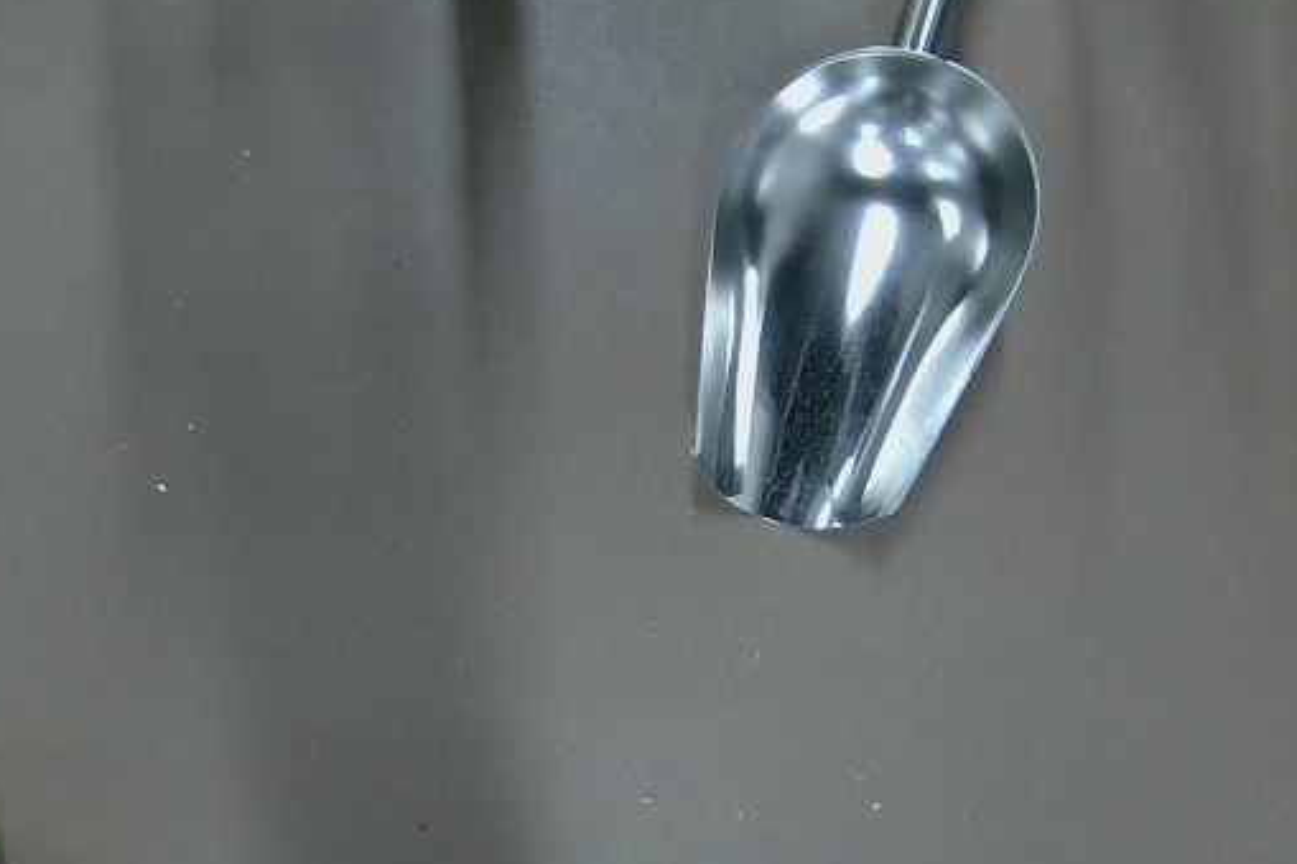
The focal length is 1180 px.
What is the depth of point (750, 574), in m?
0.404
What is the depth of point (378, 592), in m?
0.408
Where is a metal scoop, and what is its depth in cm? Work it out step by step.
Location: (857, 279)
Edges: (721, 189), (1022, 275)
Apparent span = √((1022 - 721)² + (275 - 189)²) = 313 px
Actual span ≈ 9.7 cm
Distance = focal length · actual span / apparent span = 1180 · 9.7 / 313 = 36.6 cm
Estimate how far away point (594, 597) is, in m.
0.406
